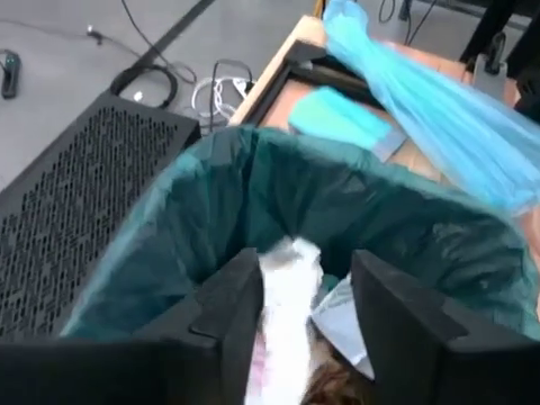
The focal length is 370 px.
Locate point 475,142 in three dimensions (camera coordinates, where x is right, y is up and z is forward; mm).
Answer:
(268, 78, 467)

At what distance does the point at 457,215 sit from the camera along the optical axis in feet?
0.671

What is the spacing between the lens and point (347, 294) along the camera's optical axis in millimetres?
232

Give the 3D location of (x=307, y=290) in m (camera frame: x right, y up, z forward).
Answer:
(0.025, -0.058, 0.239)

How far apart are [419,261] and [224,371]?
195mm

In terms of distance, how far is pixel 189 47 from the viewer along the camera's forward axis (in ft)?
5.854

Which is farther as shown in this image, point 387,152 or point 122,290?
point 387,152

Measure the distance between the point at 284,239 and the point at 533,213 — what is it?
0.410 m

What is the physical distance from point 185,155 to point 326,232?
0.106m

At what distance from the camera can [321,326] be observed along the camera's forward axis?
225 mm

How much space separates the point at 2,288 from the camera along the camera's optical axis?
584mm

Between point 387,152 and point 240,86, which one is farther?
point 240,86

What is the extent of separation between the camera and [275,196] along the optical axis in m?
0.245

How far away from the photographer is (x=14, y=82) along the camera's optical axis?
63.23 inches

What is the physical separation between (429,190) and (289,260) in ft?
0.329

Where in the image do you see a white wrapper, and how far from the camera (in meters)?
[286, 298], 0.236 meters

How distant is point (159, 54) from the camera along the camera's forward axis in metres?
1.745

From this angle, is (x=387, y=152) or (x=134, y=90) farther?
(x=134, y=90)
